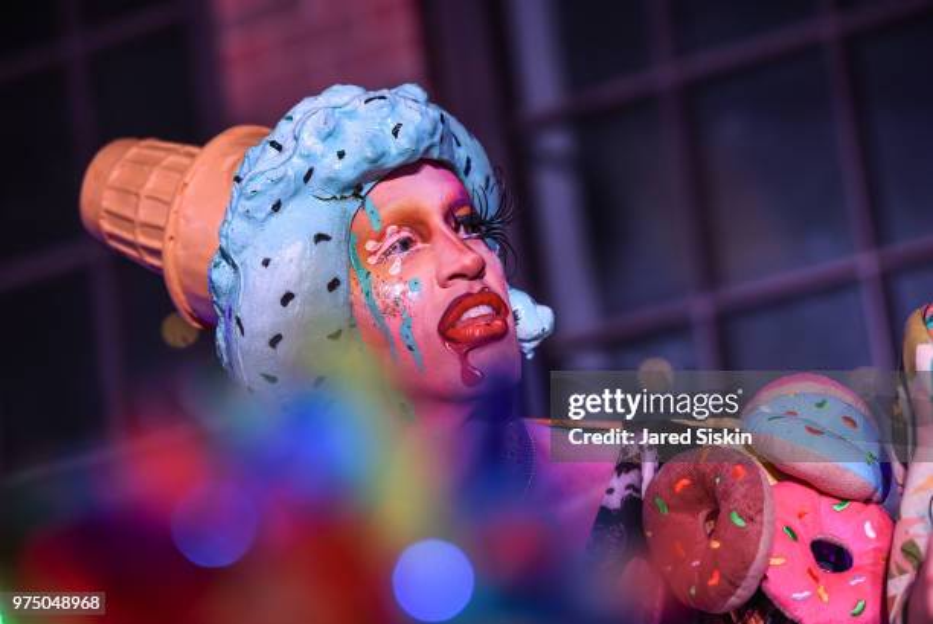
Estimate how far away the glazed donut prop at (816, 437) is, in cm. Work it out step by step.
Endpoints: (745, 406), (891, 476)
Physical size ≈ 11.9 cm
Apparent size = √((891 - 745)² + (476 - 406)²) = 162 px
Focal length ≈ 3190 px
Distance from the camera = focal length · physical size / apparent size = 3190 · 11.9 / 162 = 234.3 cm
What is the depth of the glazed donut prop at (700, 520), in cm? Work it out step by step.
Endpoints: (710, 445), (710, 614)
Physical size ≈ 12.3 cm
Apparent size = 614 - 445 = 169 px
Distance from the camera = focal length · physical size / apparent size = 3190 · 12.3 / 169 = 232.2 cm
